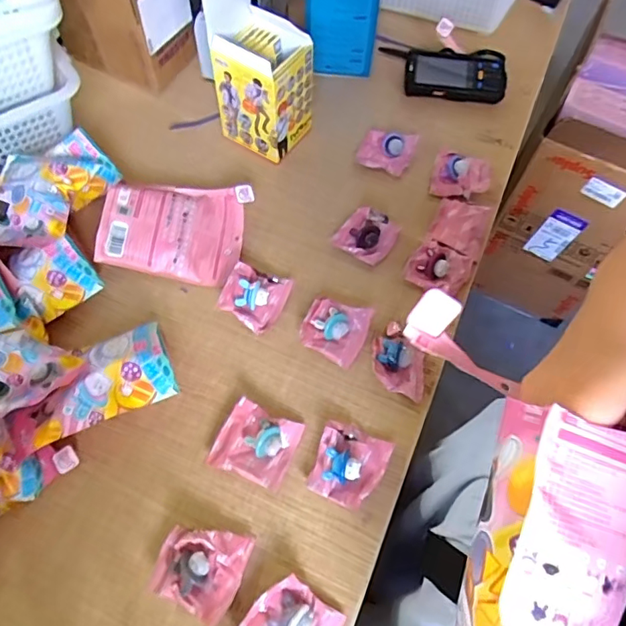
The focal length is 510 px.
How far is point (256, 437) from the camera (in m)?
0.505
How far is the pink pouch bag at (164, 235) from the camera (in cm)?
62.4
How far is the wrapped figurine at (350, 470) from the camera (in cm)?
51.0
